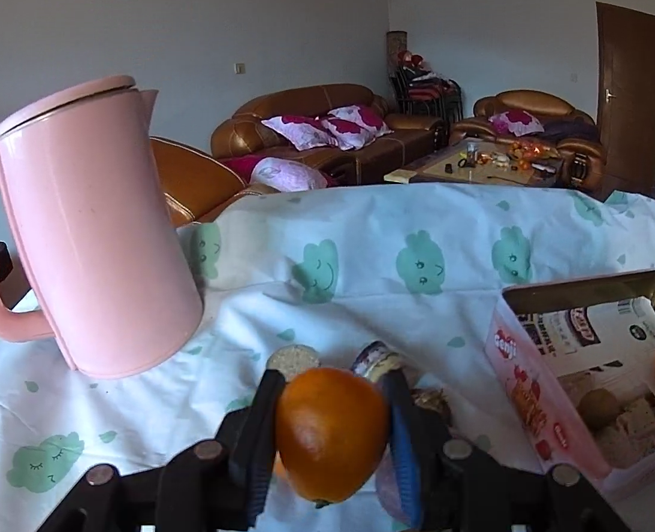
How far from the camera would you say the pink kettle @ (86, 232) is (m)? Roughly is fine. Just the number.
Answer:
0.21
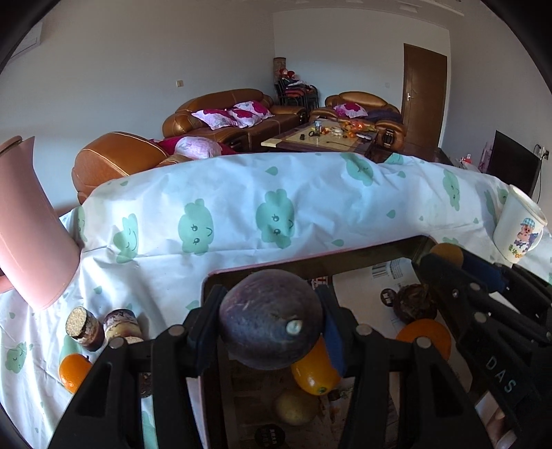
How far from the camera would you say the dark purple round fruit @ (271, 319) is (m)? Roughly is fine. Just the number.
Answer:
0.08
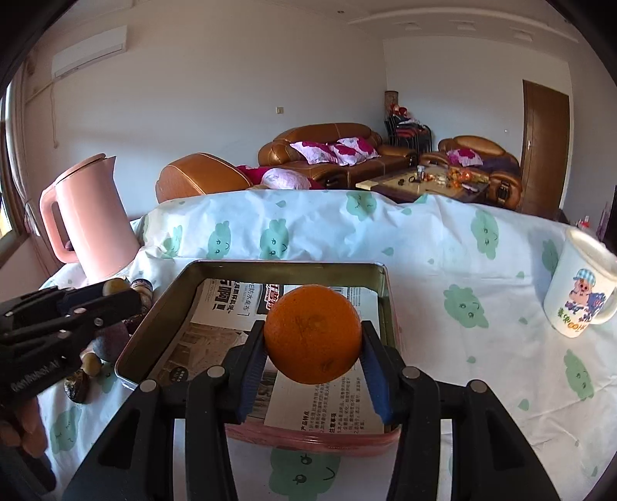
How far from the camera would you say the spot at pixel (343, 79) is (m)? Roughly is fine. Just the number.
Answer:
2.80
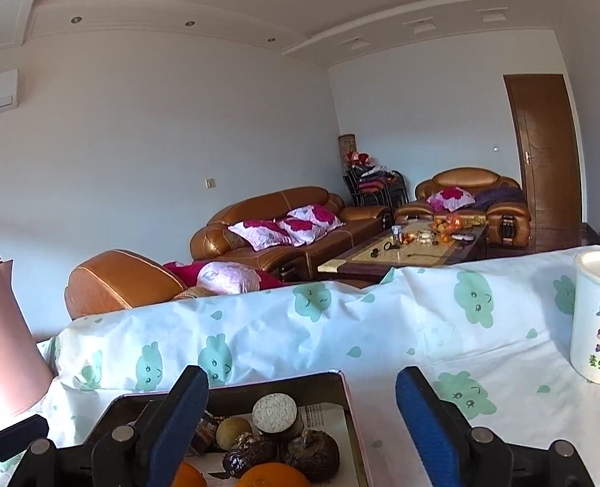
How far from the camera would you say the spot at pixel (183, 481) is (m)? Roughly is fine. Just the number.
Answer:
0.14
